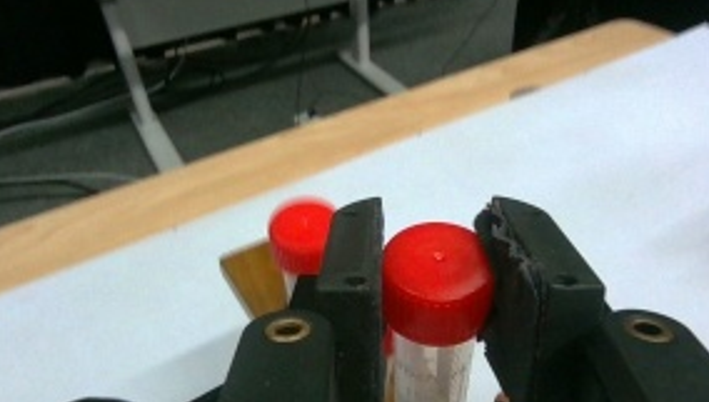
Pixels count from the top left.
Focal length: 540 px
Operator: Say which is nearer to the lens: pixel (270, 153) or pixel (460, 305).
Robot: pixel (460, 305)
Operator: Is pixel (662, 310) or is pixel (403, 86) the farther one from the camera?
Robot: pixel (403, 86)
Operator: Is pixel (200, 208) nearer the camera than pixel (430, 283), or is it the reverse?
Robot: pixel (430, 283)
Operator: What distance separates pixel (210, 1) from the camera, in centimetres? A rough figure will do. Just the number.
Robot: 163
